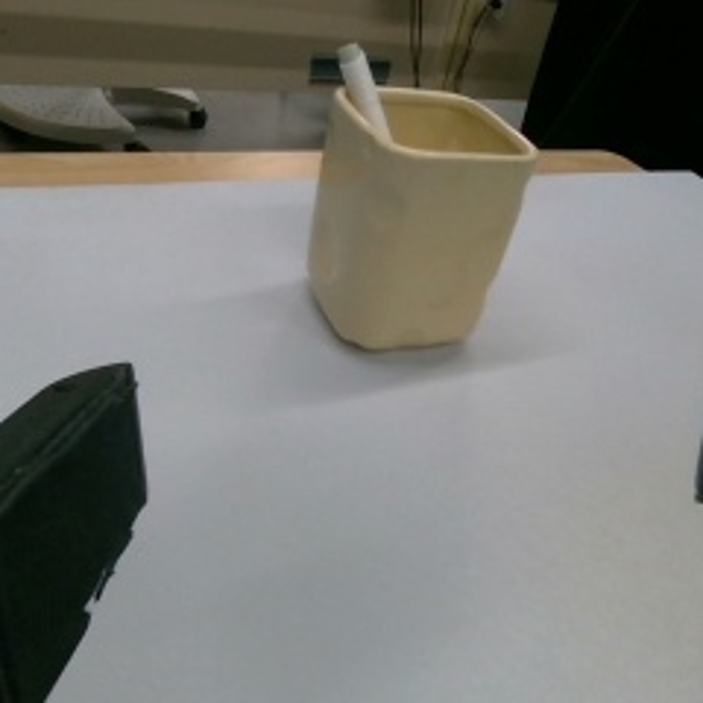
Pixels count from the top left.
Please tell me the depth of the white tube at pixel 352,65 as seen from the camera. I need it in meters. Roughly 0.293 m
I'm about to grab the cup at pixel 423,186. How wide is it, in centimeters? Roughly 9.3 cm
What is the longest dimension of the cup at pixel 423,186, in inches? Roughly 5.2 in
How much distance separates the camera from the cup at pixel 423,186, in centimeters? Roughly 26.3 cm
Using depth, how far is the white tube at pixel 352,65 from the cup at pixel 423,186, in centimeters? Roughly 7.6 cm
